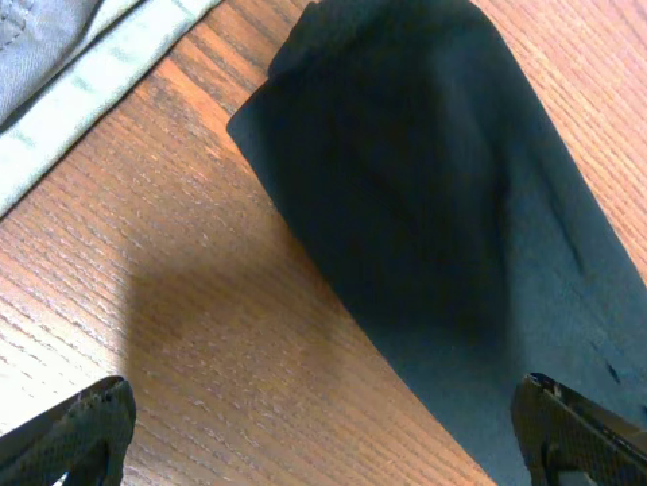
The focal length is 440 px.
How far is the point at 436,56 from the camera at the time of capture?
0.181 metres

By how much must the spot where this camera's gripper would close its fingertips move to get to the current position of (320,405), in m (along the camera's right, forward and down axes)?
(-0.001, 0.063, 0.025)

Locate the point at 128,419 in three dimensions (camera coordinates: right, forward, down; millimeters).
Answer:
(-42, 95, 38)

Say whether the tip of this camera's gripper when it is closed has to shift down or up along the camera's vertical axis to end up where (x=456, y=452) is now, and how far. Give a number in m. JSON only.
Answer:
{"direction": "down", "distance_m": 0.050}

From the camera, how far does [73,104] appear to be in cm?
13.7

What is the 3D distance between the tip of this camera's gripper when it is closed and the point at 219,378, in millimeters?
65

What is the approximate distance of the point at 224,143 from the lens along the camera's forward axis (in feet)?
0.519

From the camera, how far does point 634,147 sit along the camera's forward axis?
22.4 centimetres

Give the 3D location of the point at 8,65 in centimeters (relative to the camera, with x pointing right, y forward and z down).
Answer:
(-9.1, 12.6, -5.1)

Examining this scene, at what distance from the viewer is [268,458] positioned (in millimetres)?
151

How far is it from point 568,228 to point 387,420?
117 mm

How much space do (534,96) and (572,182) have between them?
0.142 feet

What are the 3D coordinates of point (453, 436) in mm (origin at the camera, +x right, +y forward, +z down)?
(52, 173, 77)

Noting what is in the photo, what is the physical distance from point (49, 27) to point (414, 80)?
12.8 centimetres

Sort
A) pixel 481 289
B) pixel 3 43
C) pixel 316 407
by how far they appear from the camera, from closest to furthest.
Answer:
pixel 3 43, pixel 316 407, pixel 481 289

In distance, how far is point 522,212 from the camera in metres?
0.190

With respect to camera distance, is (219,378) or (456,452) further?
(456,452)

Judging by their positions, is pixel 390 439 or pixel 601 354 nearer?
pixel 390 439

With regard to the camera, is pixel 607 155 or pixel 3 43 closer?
pixel 3 43

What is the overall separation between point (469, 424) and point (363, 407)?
0.151 feet

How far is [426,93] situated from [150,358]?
5.66 inches

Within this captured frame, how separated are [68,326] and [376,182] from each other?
11.7 cm

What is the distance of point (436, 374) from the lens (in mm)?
171

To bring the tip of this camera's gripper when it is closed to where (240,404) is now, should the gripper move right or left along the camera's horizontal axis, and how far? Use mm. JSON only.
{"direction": "left", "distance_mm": 28}

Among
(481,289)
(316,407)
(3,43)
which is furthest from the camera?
(481,289)

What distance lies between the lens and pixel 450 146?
0.592 ft

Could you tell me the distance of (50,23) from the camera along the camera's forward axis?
12.7 cm
